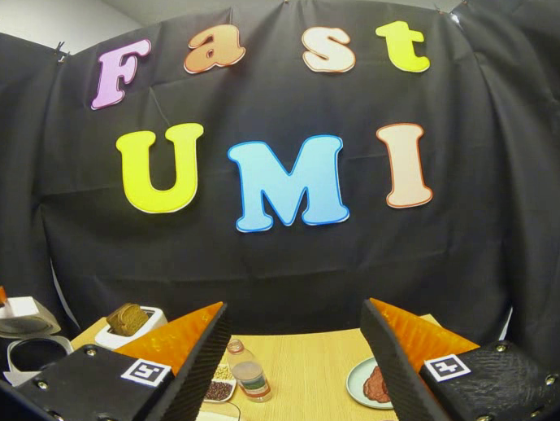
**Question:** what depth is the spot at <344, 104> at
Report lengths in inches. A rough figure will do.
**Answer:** 30 inches

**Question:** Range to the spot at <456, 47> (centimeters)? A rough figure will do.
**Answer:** 67 centimeters

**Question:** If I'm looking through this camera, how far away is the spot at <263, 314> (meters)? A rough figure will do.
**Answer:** 0.81 meters

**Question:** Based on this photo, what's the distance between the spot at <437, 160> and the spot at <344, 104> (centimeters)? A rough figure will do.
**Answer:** 37 centimeters

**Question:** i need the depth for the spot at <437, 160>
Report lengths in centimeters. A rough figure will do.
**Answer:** 73 centimeters

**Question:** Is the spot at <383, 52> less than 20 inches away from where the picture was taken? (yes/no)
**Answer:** No

